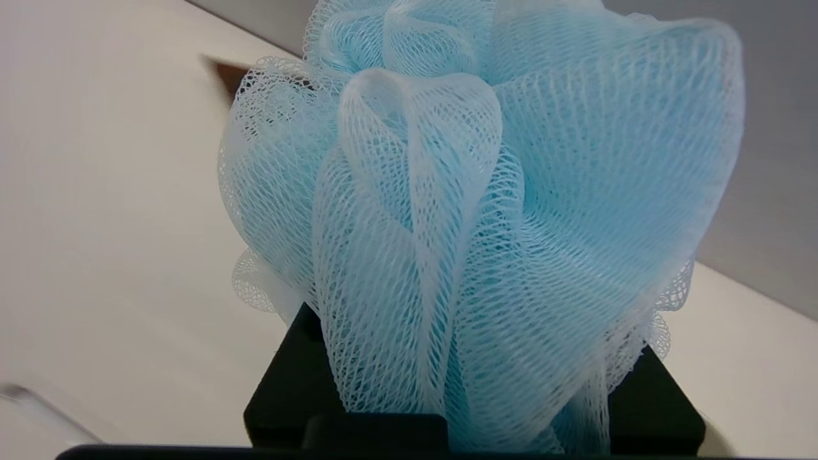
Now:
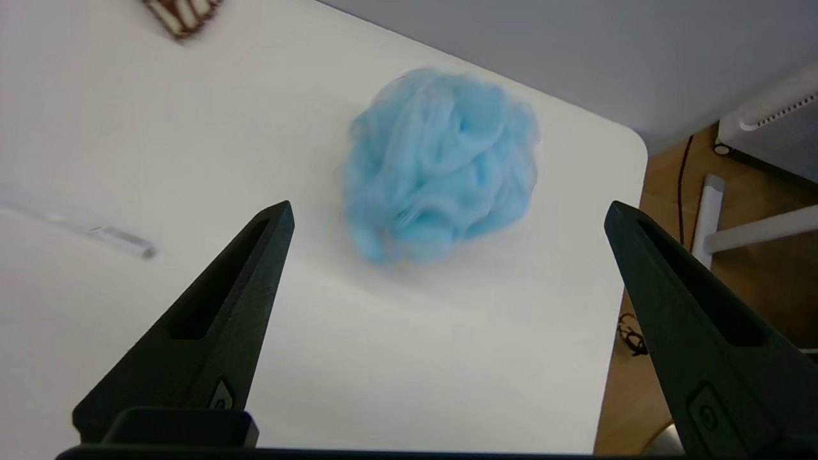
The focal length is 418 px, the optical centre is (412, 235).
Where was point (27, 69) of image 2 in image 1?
[118, 209]
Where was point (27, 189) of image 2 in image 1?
[79, 381]
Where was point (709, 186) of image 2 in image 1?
out of view
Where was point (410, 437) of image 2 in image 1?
out of view
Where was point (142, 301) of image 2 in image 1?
out of view
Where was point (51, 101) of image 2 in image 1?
[133, 255]
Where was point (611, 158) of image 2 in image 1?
out of view
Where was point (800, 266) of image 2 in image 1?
out of view
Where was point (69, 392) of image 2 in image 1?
out of view
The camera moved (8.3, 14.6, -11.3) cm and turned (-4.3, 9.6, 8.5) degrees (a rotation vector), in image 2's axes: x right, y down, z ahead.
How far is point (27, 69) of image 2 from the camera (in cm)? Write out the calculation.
Same point in image 1: (118, 209)
Lens distortion: small
Corrected for the turn = (118, 209) rotated by (4.3, -9.6, -8.5) degrees = (-7, 227)
Shift in y = 227 - 69 = 158 px
Pixels from centre = 227 - 235 = -8 px
Depth = (focal length * move down - pixels from centre * move ahead) / shift = (418 * 14.6 - (-8) * (-11.3)) / 158 = (6102.8 - 90.4) / 158 = 6012.4 / 158 = 38.1 cm
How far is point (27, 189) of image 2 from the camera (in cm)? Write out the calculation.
Same point in image 1: (79, 381)
Lens distortion: small
Corrected for the turn = (79, 381) rotated by (4.3, -9.6, -8.5) degrees = (-12, 426)
Shift in y = 426 - 189 = 237 px
Pixels from centre = 426 - 235 = 191 px
Depth = (focal length * move down - pixels from centre * move ahead) / shift = (418 * 14.6 - 191 * (-11.3)) / 237 = (6102.8 - (-2158.3)) / 237 = 8261.1 / 237 = 34.9 cm
